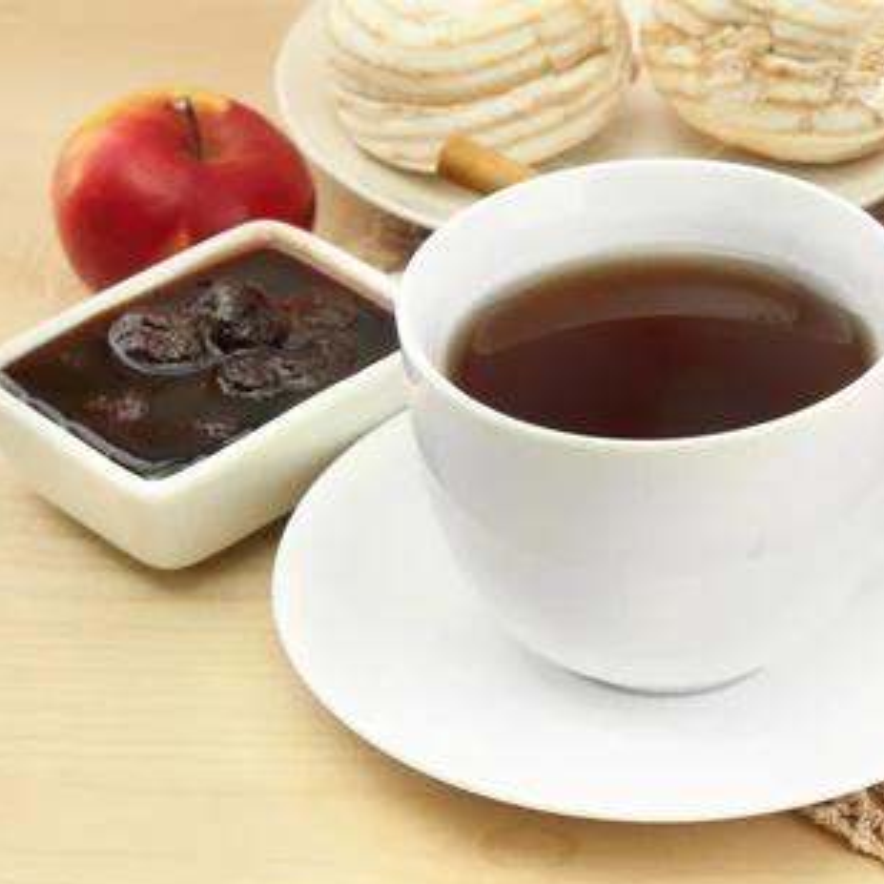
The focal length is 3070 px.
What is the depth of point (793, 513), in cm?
56.6
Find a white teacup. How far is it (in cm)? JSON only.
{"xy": [708, 499], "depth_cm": 55.5}
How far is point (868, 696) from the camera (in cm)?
59.5
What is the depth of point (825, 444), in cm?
56.0
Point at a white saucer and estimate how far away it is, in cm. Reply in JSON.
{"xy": [639, 745], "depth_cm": 58.4}
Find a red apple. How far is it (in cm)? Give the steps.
Position in the image: (170, 181)
Opposite edges: (52, 210), (296, 150)
Size in the image = √((296 - 52)² + (210 - 150)²) = 251 px
Physical size ≈ 6.0 cm
Distance = focal length × physical size / size in the image = 3070 × 6.0 / 251 = 73.4 cm
